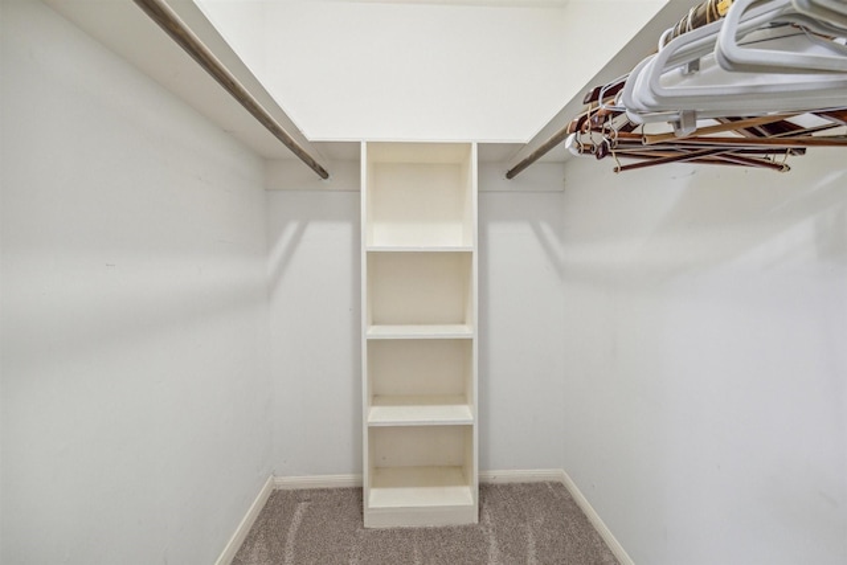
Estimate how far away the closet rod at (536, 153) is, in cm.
140.1
